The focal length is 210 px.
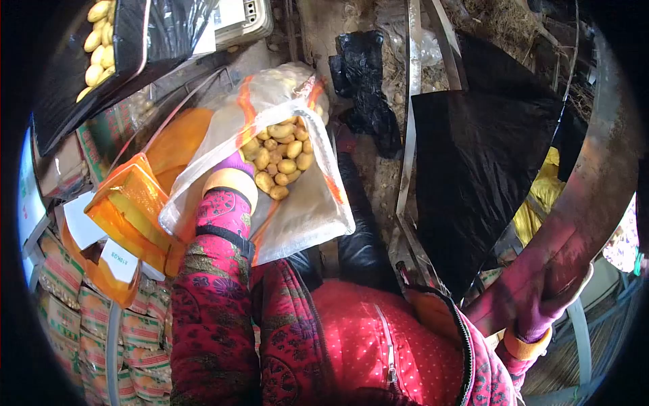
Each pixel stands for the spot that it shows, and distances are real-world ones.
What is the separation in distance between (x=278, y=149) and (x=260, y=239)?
25.5 centimetres

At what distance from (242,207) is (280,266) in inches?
5.17

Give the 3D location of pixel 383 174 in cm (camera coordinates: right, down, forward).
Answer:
(25.0, -16.3, 104.7)

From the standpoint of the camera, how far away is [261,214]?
19.78 inches

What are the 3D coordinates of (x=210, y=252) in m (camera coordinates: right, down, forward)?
(-0.164, 0.062, 0.236)

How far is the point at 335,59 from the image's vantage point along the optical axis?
619 millimetres

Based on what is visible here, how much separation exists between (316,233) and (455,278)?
1.202 feet

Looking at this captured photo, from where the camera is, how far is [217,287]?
0.703 ft

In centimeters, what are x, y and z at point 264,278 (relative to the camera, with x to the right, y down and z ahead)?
(-14.2, 14.6, 38.6)

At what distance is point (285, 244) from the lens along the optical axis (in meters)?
0.343

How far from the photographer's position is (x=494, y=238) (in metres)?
0.300

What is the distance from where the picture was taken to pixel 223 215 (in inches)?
11.06

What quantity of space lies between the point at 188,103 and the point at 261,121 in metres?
0.745

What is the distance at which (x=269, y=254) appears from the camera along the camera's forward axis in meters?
0.356

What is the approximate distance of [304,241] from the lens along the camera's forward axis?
1.076ft

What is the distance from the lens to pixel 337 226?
0.983 feet
